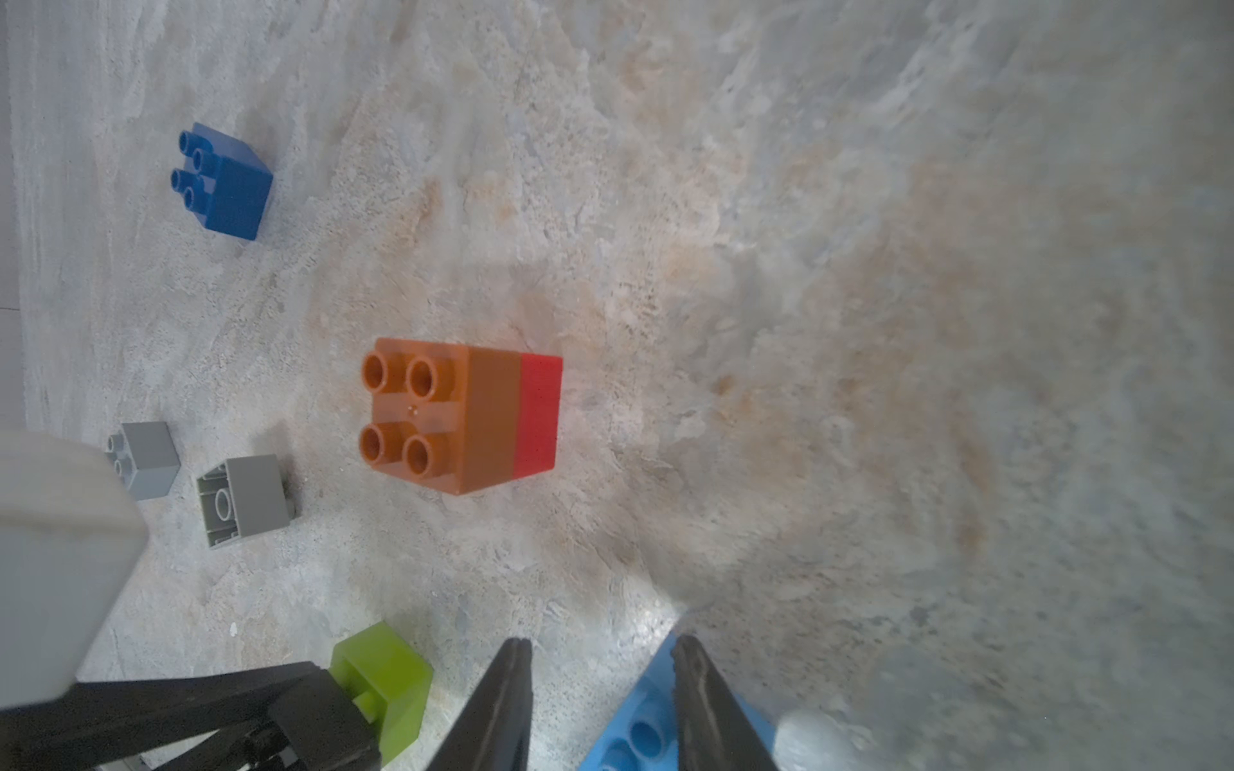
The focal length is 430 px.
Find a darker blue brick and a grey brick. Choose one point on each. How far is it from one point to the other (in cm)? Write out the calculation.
Darker blue brick: pixel (231, 184), depth ≈ 19.3 cm
Grey brick: pixel (150, 461), depth ≈ 25.5 cm
Gap across the image ≈ 15.8 cm
Depth gap = 25.5 - 19.3 = 6.2 cm
Straight-line distance = √(gap across the image² + depth gap²) = √(15.8² + 6.2²) = 17.0 cm
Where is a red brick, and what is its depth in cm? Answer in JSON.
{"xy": [538, 414], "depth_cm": 12.1}
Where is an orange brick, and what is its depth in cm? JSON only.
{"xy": [435, 414], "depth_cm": 10.0}
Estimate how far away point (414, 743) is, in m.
0.169
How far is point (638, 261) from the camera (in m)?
0.117
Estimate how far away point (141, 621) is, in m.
0.307
